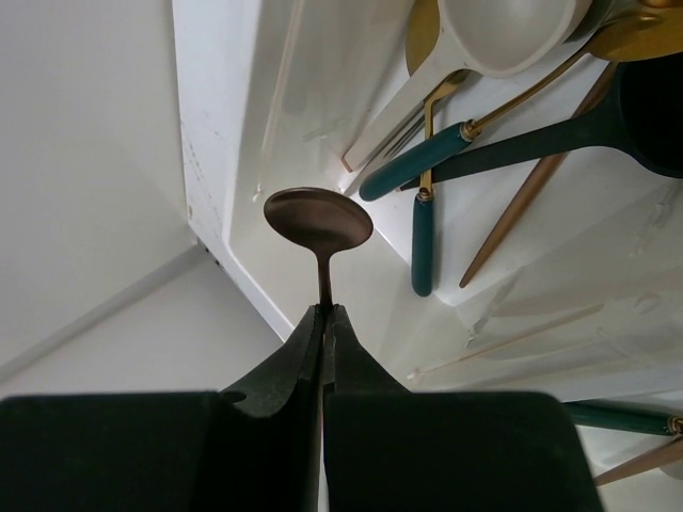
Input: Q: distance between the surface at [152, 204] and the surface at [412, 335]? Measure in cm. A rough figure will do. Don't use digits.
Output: Forty-two centimetres
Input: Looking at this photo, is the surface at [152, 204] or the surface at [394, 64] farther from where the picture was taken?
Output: The surface at [152, 204]
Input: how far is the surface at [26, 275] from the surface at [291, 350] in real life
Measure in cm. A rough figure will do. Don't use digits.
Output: Fifty-one centimetres
